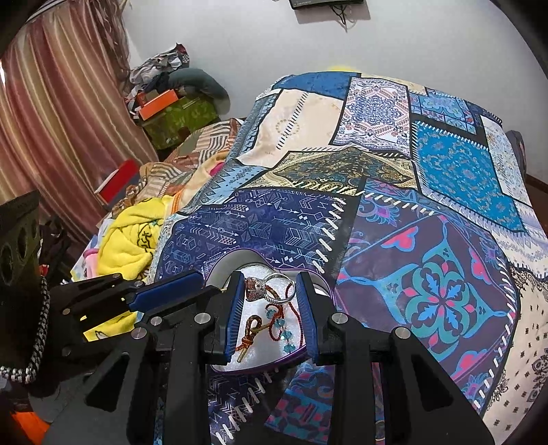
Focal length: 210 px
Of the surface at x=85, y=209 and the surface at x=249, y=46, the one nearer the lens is the surface at x=249, y=46.
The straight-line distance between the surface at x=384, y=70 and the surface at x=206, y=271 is 132 centimeters.
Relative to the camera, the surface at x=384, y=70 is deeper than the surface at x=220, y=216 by 57 centimeters.
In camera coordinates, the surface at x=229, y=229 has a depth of 23 centimeters.
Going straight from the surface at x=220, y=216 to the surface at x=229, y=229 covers 2 centimeters.
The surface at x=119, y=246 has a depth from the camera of 38 centimeters.
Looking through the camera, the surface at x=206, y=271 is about 20 centimeters away.
